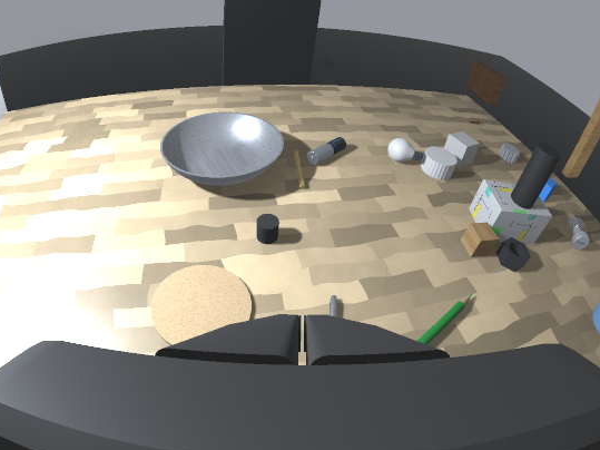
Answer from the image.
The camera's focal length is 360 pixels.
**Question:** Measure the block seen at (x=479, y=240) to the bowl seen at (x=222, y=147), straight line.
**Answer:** 38.0 cm

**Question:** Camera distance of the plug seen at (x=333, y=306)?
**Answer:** 33.5 cm

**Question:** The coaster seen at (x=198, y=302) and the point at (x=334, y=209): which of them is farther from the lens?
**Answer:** The point at (x=334, y=209)

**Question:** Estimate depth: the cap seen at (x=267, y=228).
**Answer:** 37.8 cm

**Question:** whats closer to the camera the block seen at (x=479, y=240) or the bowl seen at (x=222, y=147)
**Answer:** The block

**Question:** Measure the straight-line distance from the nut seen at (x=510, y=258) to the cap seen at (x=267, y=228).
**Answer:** 30.0 cm

